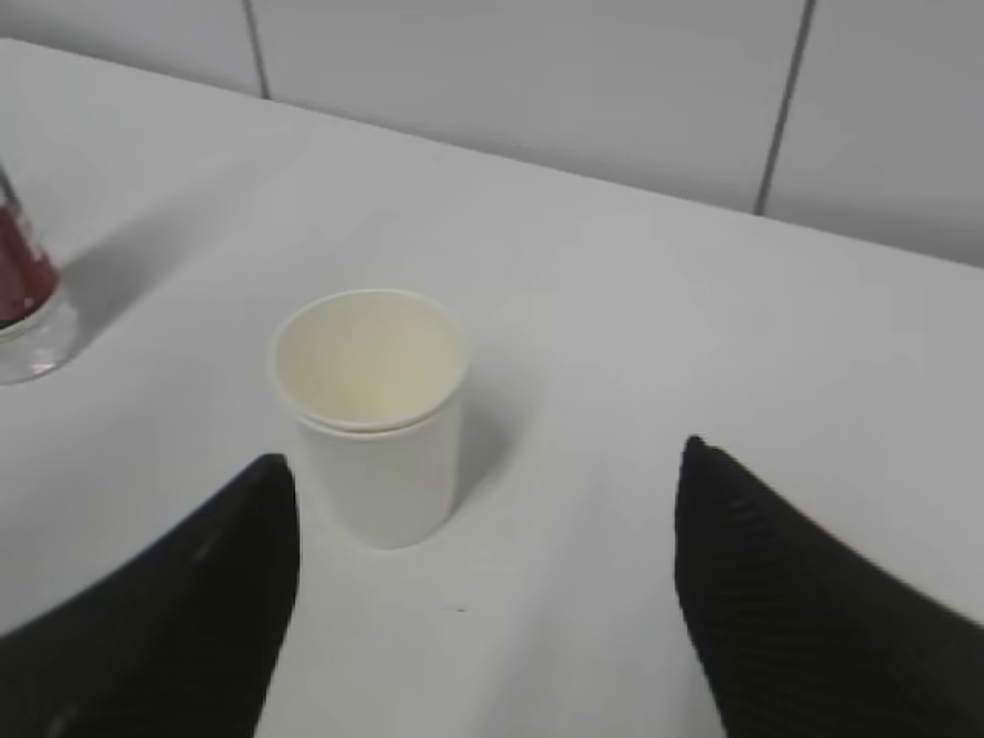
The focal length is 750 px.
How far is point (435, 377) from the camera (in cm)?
30.7
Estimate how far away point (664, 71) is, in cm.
49.4
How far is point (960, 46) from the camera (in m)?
0.420
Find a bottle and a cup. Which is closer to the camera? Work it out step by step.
Bottle: pixel (39, 319), depth ≈ 38.0 cm
Cup: pixel (366, 362), depth ≈ 31.1 cm
Depths: 31.1 < 38.0
Closer to the camera: cup
